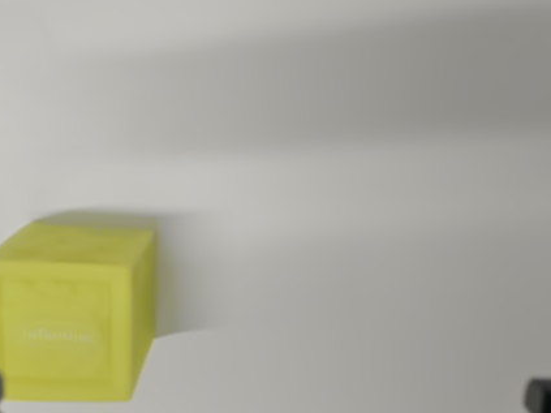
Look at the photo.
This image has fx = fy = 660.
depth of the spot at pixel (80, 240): 270mm
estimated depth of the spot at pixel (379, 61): 275mm
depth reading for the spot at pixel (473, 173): 287mm
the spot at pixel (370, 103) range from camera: 279mm
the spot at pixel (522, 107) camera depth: 281mm
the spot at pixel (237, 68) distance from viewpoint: 275mm
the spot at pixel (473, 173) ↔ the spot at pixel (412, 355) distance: 88mm
